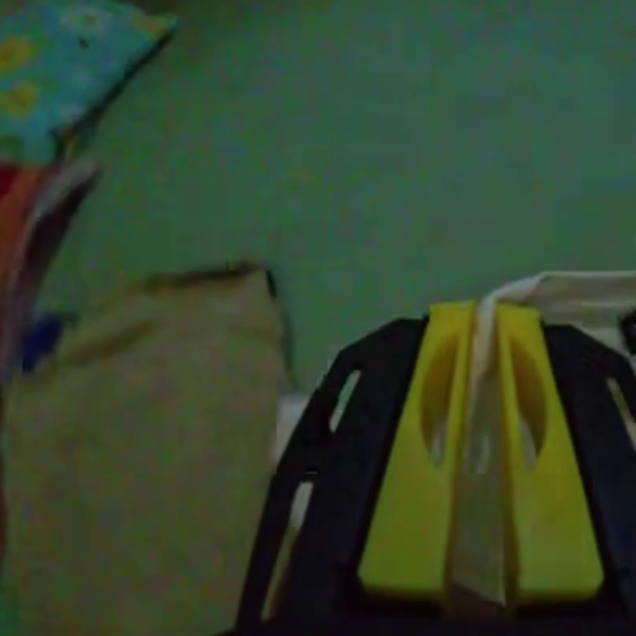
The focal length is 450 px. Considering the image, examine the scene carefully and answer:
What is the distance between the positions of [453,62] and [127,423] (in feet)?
3.155

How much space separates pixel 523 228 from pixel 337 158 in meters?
0.371

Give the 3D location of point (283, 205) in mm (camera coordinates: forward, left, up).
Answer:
(782, 65, 190)

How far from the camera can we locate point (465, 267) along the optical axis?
610 millimetres

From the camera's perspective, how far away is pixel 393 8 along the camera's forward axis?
1.175 m

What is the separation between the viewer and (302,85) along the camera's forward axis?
1005 millimetres

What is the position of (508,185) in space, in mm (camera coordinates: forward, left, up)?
(672, -299, 224)

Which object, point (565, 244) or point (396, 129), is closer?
point (565, 244)

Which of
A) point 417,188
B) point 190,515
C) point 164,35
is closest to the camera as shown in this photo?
point 190,515

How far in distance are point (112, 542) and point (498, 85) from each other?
1038mm

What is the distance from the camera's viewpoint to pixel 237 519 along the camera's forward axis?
0.481 metres

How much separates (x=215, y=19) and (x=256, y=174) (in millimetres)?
1021

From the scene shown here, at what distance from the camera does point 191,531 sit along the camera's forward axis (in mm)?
483

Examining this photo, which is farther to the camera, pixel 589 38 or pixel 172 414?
pixel 589 38

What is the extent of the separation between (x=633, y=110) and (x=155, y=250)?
3.251 ft

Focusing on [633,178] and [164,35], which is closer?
[633,178]

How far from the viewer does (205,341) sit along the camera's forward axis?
0.588 m

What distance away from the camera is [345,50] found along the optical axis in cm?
106.5

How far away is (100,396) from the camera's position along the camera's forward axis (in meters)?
0.572

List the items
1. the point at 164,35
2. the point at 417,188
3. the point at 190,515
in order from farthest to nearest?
the point at 164,35 → the point at 417,188 → the point at 190,515

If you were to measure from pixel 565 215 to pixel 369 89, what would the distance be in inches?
21.18

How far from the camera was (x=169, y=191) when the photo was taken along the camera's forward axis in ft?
3.022

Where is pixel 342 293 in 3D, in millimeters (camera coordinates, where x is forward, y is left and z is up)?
(646, -34, 35)
